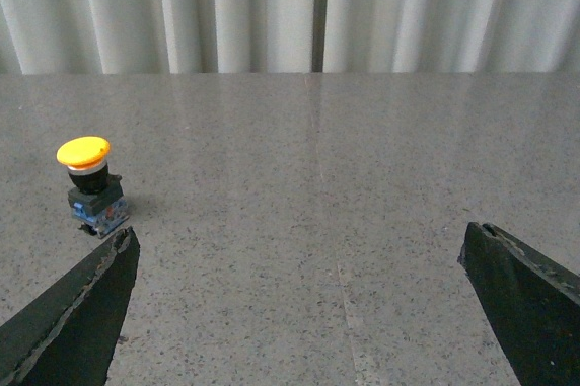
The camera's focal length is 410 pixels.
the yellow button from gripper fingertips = 24 centimeters
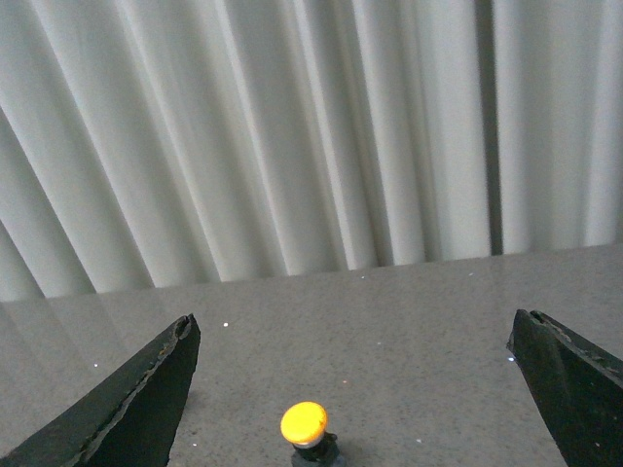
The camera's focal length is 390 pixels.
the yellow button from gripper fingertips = 24 centimeters
